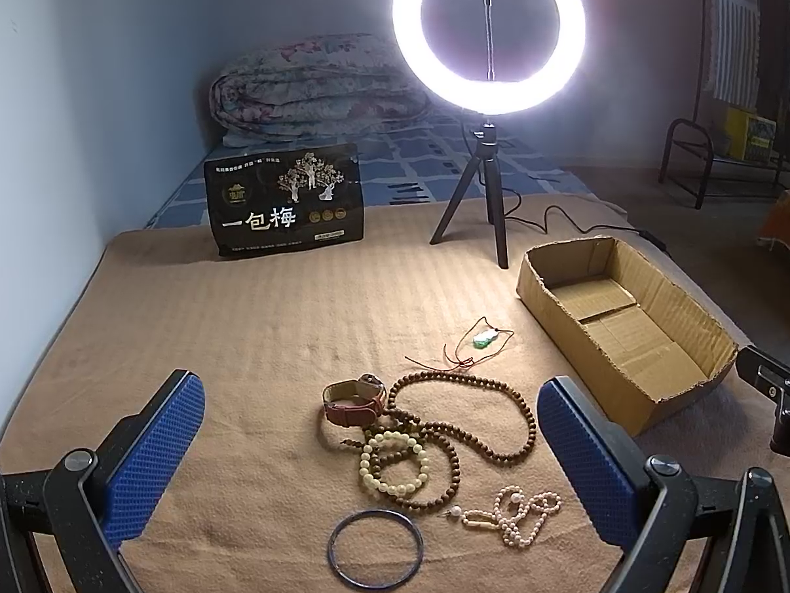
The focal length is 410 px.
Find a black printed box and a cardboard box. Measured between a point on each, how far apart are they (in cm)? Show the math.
Black printed box: pixel (297, 198), depth ≈ 59.5 cm
Cardboard box: pixel (635, 337), depth ≈ 40.1 cm
Gap across the image ≈ 46.5 cm
Depth gap = 59.5 - 40.1 = 19.4 cm
Straight-line distance = sqrt(gap across the image^2 + depth gap^2) = sqrt(46.5^2 + 19.4^2) = 50.4 cm
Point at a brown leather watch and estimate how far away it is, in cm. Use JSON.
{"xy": [340, 411], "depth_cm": 33.0}
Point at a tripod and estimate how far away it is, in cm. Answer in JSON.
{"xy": [483, 160], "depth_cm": 55.0}
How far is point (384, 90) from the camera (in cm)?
119.2
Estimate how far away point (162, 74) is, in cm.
85.6
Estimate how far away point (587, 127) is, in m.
1.758
